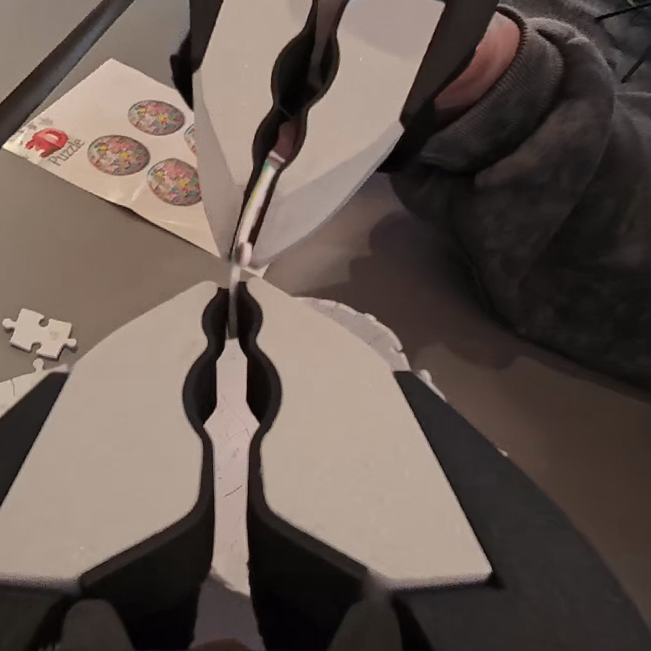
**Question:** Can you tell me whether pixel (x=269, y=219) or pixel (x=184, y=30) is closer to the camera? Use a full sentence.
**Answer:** Looking at pixel (x=269, y=219) and pixel (x=184, y=30), the camera sits closer to pixel (x=269, y=219).

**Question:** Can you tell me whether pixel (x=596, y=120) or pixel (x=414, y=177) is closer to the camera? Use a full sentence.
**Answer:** Measured from the camera, the closer of pixel (x=596, y=120) and pixel (x=414, y=177) is pixel (x=596, y=120).

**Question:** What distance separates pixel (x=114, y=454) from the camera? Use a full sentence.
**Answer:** In camera coordinates, pixel (x=114, y=454) has a depth of 7.5cm.

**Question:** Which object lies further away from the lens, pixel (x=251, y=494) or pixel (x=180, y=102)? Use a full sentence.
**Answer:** Of pixel (x=251, y=494) and pixel (x=180, y=102), the more distant from the viewpoint is pixel (x=180, y=102).

